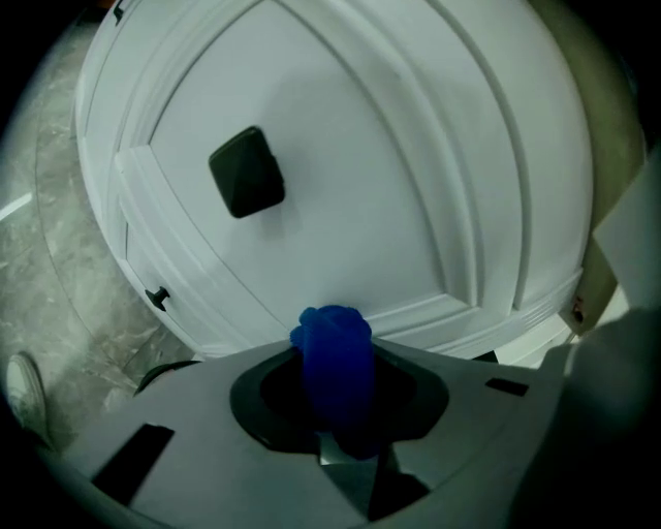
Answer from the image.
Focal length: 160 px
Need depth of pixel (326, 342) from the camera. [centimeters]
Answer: Around 7.9 centimeters.
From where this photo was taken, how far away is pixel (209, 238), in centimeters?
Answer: Around 8.5 centimeters.
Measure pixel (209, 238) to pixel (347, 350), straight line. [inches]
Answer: Just about 4.3 inches.
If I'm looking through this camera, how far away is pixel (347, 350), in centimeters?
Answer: The depth is 7.8 centimeters.
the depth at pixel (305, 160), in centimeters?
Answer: Around 6.3 centimeters.
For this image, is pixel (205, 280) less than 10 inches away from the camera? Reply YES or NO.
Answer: YES.
